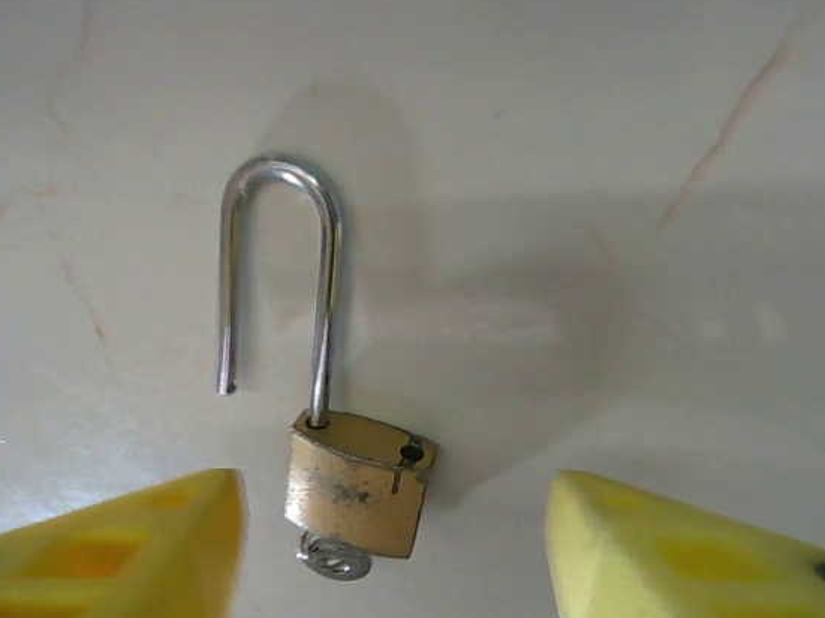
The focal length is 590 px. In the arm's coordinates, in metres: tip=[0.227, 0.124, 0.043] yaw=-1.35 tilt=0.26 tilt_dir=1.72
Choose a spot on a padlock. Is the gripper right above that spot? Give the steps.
Padlock: pixel (357, 491)
Where the gripper would land: (433, 394)
Gap right in the image ≈ -0.012 m
Gap up in the image ≈ -0.019 m
Image right, in the arm's axes = (cos(yaw), sin(yaw)) = (cos(-1.35), sin(-1.35)) = (0.219, -0.976)
Image up, in the arm's axes = (-sin(yaw), cos(yaw)) = (0.976, 0.219)
Move = gap right × image right + gap up × image up = -0.012 × (0.219, -0.976) + (-0.019) × (0.976, 0.219) = (-0.021, 0.008) m
Target = tip + move = (0.227, 0.124) + (-0.021, 0.008) = (0.206, 0.132) m
Length of the move = √((-0.021)² + 0.008²) = 0.022 m
Lined up (within 0.02 m)? 0.022 ≥ 0.02, so no
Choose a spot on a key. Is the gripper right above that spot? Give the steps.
Key: pixel (334, 560)
Where the gripper would land: (433, 394)
Gap right in the image ≈ -0.021 m
Gap up in the image ≈ -0.047 m
Image right, in the arm's axes = (cos(yaw), sin(yaw)) = (cos(-1.35), sin(-1.35)) = (0.219, -0.976)
Image up, in the arm's axes = (-sin(yaw), cos(yaw)) = (0.976, 0.219)
Move = gap right × image right + gap up × image up = -0.021 × (0.219, -0.976) + (-0.047) × (0.976, 0.219) = (-0.050, 0.010) m
Target = tip + move = (0.227, 0.124) + (-0.050, 0.010) = (0.177, 0.134) m
Length of the move = √((-0.050)² + 0.010²) = 0.051 m
Lined up (within 0.02 m)? 0.051 ≥ 0.02, so no
